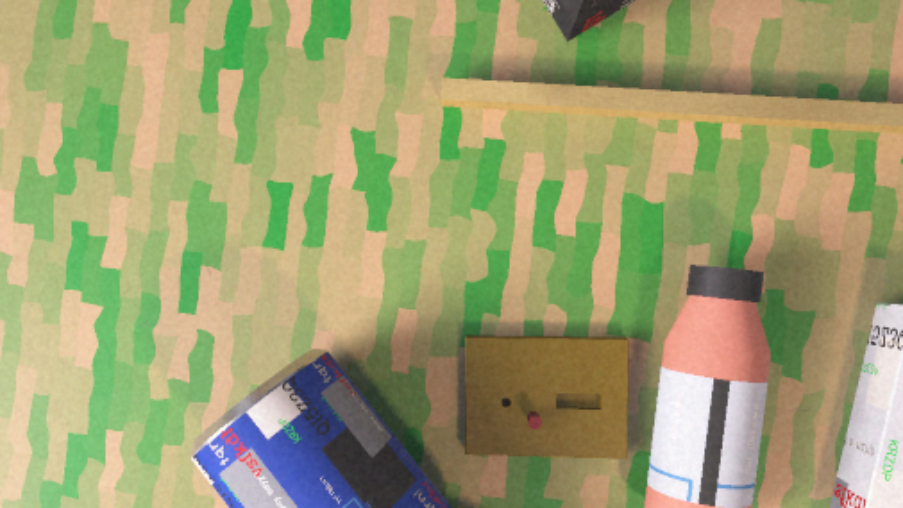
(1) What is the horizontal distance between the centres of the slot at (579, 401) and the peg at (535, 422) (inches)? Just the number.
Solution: 0.9
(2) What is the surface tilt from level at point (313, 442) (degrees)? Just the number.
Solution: 29
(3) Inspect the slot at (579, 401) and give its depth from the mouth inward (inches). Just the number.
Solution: 0.2
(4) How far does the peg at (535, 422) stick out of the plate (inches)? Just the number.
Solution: 0.5
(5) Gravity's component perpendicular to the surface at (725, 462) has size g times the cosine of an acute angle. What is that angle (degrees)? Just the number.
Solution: 7
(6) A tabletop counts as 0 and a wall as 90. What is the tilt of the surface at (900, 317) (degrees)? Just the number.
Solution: 89
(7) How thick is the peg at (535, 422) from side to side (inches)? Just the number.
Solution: 0.2
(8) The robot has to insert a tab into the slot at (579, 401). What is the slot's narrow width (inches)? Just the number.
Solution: 0.3
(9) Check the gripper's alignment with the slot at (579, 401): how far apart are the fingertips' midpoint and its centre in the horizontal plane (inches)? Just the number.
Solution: 1.9
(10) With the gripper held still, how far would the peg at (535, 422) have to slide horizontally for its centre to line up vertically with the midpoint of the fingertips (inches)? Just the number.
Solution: 1.5
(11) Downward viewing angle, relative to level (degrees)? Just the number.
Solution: 87
